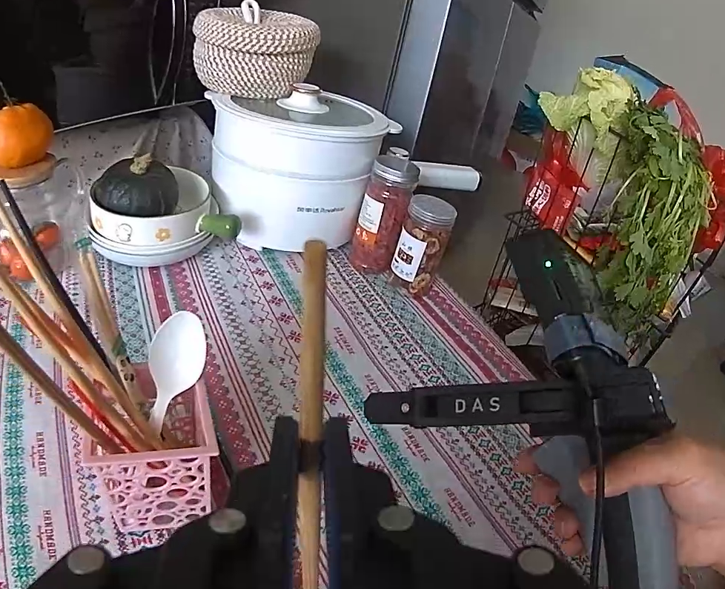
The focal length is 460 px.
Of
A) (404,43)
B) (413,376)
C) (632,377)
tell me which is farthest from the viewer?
(404,43)

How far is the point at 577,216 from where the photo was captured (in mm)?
575

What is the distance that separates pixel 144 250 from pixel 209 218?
83mm

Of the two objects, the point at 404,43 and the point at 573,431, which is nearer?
the point at 573,431

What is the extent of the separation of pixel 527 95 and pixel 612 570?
9.284ft

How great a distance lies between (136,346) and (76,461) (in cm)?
13.8

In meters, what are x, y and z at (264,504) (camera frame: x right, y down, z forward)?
(-0.018, 0.040, 0.079)

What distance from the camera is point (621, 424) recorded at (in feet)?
0.557

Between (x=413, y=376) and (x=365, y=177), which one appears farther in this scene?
(x=365, y=177)

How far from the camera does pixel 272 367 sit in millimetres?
424

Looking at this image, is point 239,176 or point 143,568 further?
point 239,176

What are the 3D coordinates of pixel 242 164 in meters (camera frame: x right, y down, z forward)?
(-0.139, -0.155, 0.512)

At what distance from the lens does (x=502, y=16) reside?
86.0 centimetres

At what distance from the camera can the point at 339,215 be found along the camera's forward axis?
568mm

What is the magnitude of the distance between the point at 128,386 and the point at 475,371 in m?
0.360

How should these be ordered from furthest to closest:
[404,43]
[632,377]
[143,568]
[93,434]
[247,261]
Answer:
[404,43]
[247,261]
[93,434]
[632,377]
[143,568]

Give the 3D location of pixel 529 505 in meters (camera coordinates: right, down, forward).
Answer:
(0.153, 0.183, 0.354)

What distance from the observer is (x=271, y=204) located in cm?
53.0

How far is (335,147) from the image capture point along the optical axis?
49.9cm

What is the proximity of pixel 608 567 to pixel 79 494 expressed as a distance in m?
0.343

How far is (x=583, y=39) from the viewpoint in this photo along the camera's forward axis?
7.662 feet

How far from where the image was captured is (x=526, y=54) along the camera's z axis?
1200mm

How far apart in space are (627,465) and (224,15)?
0.611 m
